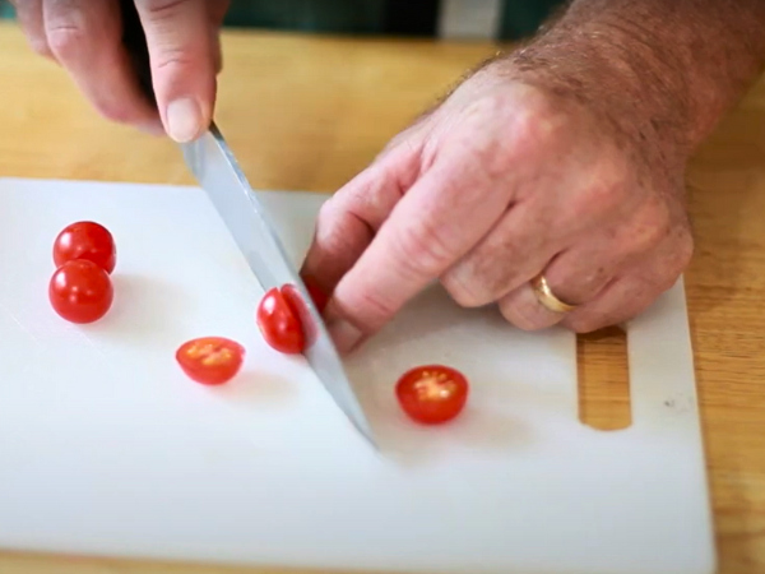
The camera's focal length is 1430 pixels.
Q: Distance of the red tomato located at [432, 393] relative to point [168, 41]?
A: Just about 7 inches.
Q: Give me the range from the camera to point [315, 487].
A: The depth is 21 inches.
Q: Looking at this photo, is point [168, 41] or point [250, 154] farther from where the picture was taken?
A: I'd go with point [250, 154].
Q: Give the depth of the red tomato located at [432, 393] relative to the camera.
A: 21 inches.
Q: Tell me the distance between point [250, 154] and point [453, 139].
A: Approximately 7 inches.
